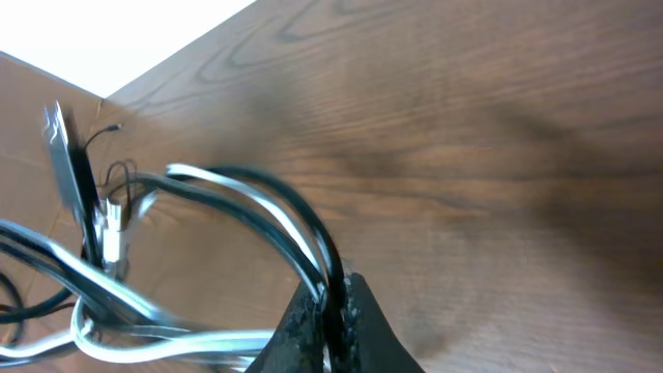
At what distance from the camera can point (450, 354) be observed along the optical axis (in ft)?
0.637

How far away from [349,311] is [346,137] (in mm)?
237

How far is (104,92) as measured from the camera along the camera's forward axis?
34.03 inches

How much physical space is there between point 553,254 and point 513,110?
9.5 centimetres

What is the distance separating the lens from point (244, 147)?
1.279 ft

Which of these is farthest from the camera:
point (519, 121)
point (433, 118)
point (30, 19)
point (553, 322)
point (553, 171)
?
point (30, 19)

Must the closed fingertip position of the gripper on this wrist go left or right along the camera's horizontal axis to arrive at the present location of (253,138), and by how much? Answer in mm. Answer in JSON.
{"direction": "left", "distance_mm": 86}

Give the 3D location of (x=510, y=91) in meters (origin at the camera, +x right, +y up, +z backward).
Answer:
(0.122, 0.063, -0.225)

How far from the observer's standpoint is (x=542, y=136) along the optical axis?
20.4 cm

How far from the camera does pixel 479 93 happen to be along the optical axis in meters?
0.238

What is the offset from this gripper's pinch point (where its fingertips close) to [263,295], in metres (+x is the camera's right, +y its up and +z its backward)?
(-0.057, -0.063, -0.201)

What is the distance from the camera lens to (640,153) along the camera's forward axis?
6.80 inches

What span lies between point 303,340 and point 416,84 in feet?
0.823

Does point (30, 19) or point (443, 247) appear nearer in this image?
point (443, 247)

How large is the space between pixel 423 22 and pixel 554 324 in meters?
0.248

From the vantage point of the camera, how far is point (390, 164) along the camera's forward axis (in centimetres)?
26.3

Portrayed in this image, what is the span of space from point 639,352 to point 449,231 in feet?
0.336

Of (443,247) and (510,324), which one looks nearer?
(510,324)

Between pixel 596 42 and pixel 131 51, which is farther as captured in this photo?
pixel 131 51

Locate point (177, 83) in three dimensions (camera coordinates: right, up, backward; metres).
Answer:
(-0.260, 0.175, -0.577)

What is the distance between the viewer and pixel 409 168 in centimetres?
25.1

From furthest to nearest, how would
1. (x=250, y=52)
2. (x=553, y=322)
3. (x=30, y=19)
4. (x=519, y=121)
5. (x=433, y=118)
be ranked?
(x=30, y=19), (x=250, y=52), (x=433, y=118), (x=519, y=121), (x=553, y=322)

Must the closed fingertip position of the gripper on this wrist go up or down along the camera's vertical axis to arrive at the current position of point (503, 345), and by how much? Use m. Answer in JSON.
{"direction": "down", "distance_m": 0.052}

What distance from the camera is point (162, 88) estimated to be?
24.23 inches

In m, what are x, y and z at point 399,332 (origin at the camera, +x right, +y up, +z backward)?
(0.046, -0.095, -0.216)

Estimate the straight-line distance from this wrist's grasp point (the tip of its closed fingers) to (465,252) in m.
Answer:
0.142

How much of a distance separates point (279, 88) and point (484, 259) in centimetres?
28.6
